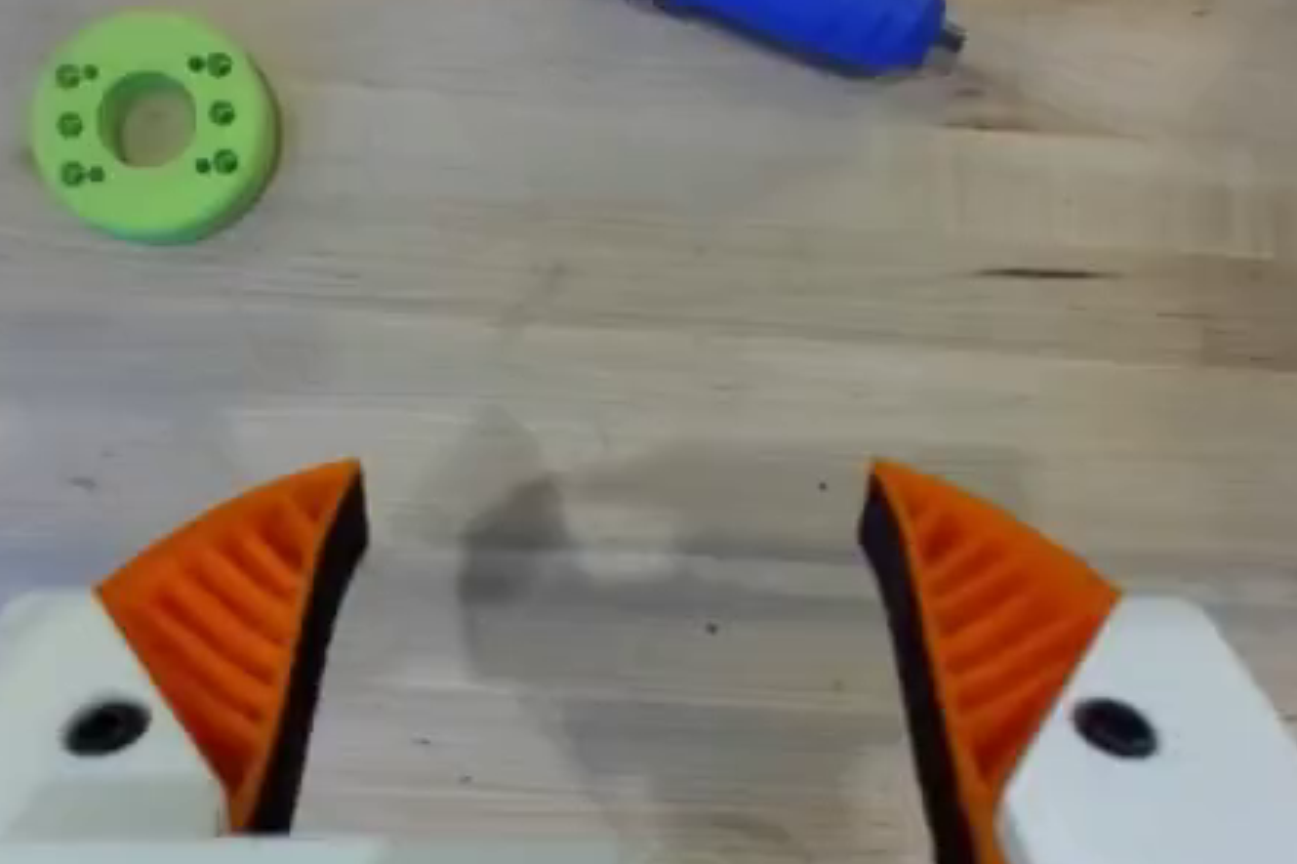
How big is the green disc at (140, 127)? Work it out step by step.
Actual span ≈ 9.3 cm
Edges: (30, 127), (276, 127)
Span in the image = 276 - 30 = 246 px
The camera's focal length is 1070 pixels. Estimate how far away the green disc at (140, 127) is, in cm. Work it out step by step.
Distance from the camera = focal length * actual span / span in the image = 1070 * 9.3 / 246 = 40.5 cm
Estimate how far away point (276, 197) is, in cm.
43.3
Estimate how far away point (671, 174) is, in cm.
43.9
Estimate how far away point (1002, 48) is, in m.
0.447
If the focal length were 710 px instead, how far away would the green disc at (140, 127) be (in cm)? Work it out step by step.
Distance from the camera = focal length * actual span / span in the image = 710 * 9.3 / 246 = 26.8 cm
